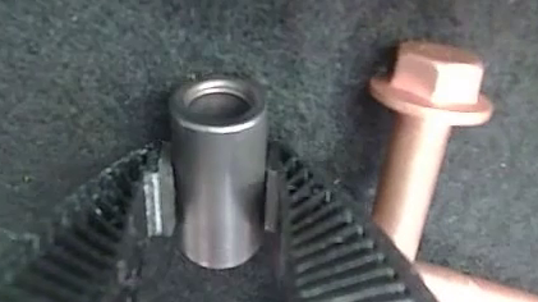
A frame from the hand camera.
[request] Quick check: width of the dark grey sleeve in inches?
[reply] 0.7 inches
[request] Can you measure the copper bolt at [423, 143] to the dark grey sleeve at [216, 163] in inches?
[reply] 1.5 inches
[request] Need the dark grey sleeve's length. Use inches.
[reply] 1.6 inches
